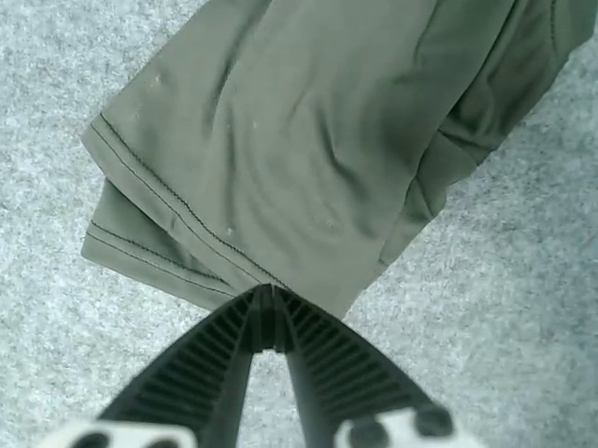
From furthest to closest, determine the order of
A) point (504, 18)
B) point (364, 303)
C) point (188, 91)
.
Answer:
point (364, 303), point (188, 91), point (504, 18)

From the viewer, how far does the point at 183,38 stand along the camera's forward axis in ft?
0.63

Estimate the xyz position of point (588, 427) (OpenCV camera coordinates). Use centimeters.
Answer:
(16.3, 11.4, 23.6)

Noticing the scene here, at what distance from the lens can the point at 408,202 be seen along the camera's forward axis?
0.21 metres

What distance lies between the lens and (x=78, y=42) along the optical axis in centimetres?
20.4

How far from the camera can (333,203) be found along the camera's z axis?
8.13 inches

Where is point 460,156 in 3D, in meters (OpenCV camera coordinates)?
(0.072, -0.030, 0.187)

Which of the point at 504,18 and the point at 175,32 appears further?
the point at 175,32

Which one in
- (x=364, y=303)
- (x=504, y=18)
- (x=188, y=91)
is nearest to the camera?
(x=504, y=18)

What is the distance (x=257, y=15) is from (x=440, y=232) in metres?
0.14

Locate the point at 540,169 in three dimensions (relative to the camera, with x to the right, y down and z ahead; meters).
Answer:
(0.117, -0.027, 0.205)

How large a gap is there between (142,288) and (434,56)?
187 mm

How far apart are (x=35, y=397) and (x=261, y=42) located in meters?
0.24

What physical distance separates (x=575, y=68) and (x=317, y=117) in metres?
0.12

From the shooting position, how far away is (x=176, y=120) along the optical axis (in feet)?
0.67

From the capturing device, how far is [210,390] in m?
0.08

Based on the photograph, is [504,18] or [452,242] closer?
[504,18]

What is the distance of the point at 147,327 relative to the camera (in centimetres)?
23.8

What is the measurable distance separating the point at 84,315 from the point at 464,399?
0.22 metres

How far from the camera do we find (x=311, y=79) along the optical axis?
188 millimetres

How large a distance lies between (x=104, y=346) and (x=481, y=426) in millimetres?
219

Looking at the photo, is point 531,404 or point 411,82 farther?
point 531,404

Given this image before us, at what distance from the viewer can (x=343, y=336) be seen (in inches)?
3.91
